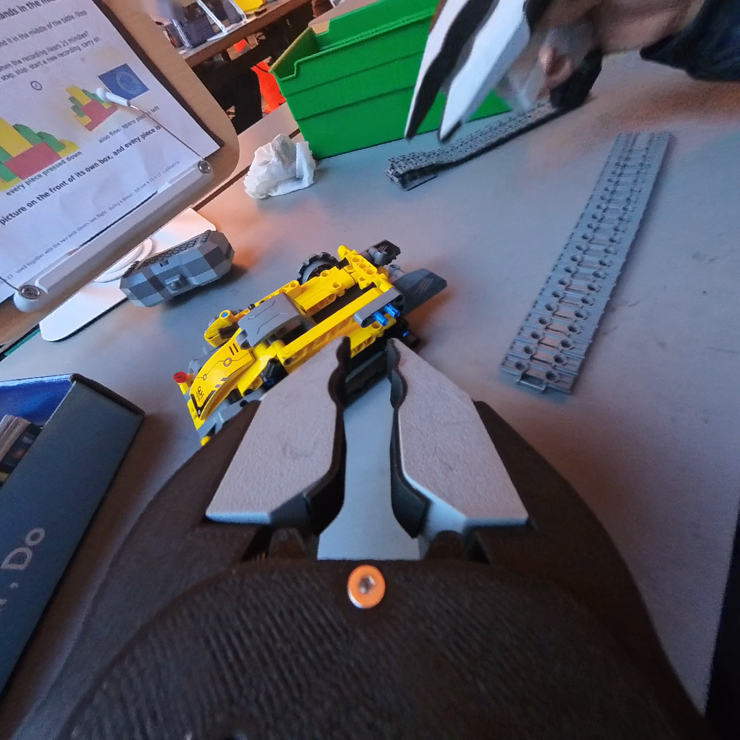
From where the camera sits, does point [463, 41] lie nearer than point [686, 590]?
Nope.

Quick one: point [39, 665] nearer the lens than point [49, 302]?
Yep.

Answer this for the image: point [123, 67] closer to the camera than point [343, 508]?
Nope.

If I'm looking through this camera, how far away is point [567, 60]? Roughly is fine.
9 inches.

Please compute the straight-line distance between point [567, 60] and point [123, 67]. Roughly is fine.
15 inches.

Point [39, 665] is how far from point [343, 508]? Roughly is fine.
7 inches.

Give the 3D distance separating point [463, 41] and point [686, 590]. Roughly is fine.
13 inches.

